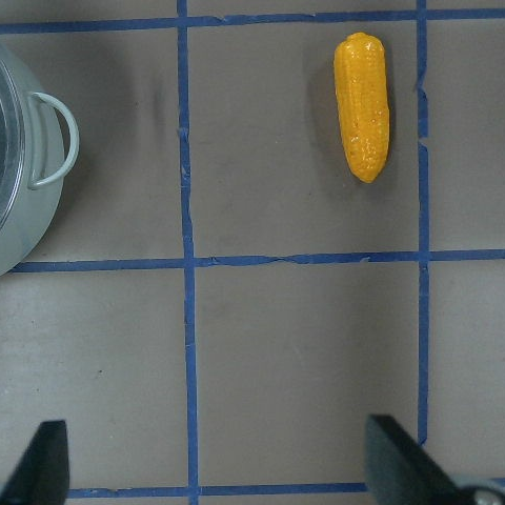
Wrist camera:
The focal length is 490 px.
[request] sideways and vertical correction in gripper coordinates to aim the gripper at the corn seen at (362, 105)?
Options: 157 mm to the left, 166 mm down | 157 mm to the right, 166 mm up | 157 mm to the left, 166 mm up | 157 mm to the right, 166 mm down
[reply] 157 mm to the right, 166 mm up
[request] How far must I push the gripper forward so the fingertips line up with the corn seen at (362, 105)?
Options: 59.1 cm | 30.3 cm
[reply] 30.3 cm
